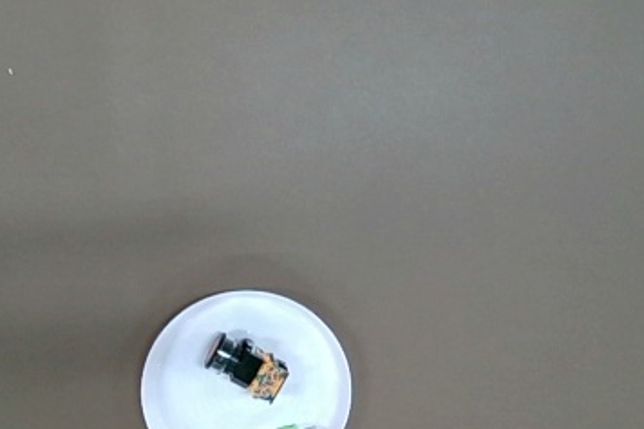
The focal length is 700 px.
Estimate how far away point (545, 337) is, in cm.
63.8
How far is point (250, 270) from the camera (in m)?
0.62
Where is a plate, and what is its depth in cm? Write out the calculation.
Location: (198, 415)
Edges: (142, 391), (350, 391)
Apparent span = 350 − 142 = 208 px
True span ≈ 18.5 cm
Depth = focal length × true span ÷ apparent span = 700 × 18.5 ÷ 208 = 62.3 cm
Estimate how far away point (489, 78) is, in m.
0.60
